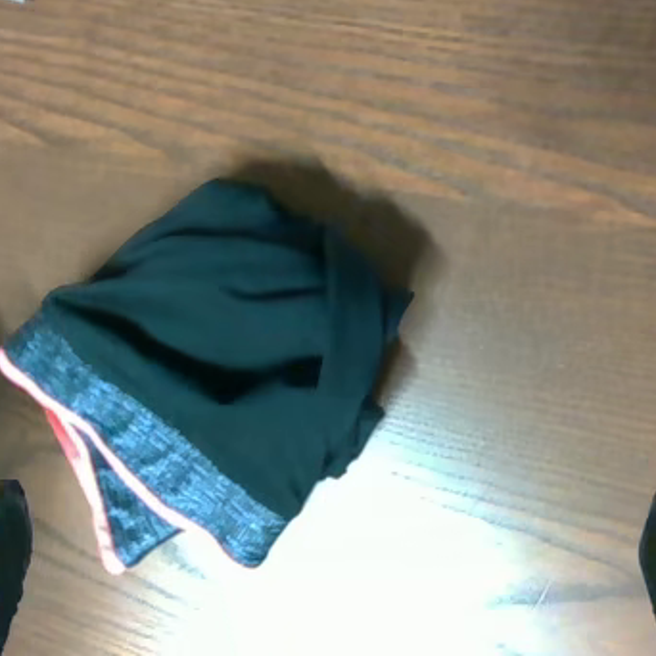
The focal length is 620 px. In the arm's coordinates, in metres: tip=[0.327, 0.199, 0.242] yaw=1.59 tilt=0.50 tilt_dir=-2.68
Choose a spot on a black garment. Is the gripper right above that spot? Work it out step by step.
Black garment: at (208, 351)
Going straight down, the gripper lands at: (442, 380)
Gap right in the image ≈ -0.111 m
Gap up in the image ≈ 0.016 m
Image right, in the arm's axes = (cos(yaw), sin(yaw)) = (cos(1.59), sin(1.59)) = (-0.019, 1.000)
Image up, in the arm's axes = (-sin(yaw), cos(yaw)) = (-1.000, -0.019)
Move = gap right * image right + gap up * image up = -0.111 * (-0.019, 1.000) + 0.016 * (-1.000, -0.019) = (-0.014, -0.111) m
Target = tip + move = (0.327, 0.199) + (-0.014, -0.111) = (0.313, 0.088) m
Length of the move = sqrt((-0.014)^2 + (-0.111)^2) = 0.112 m
Lined up (within 0.02 m)? 0.112 >= 0.02, so no
